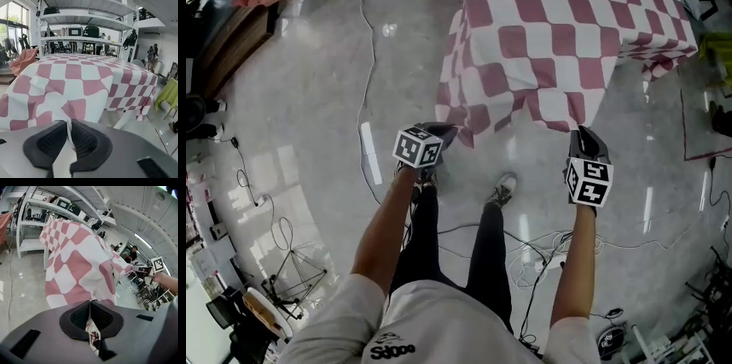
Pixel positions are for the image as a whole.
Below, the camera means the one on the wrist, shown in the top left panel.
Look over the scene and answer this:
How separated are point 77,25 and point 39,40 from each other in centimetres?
75.4

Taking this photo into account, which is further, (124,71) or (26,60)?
(26,60)

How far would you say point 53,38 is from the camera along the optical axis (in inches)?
37.14

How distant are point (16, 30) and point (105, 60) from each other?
6.24 meters

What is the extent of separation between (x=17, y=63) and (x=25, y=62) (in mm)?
476

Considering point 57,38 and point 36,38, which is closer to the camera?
point 57,38

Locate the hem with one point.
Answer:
(69, 119)

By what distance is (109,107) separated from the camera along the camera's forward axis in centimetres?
47.3

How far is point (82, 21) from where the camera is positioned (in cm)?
114.0

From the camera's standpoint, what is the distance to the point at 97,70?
318 mm

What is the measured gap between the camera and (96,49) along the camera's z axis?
4041 millimetres

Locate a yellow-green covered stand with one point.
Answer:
(173, 92)

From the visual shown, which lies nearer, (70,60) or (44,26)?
(70,60)

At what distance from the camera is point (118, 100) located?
1.512 feet

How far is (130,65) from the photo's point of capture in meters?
0.55

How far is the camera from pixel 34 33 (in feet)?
13.01

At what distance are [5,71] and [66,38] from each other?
2453mm

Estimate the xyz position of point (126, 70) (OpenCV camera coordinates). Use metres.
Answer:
(0.209, -0.096, 0.369)

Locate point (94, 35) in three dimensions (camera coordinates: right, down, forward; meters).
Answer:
(0.157, -1.009, 1.147)
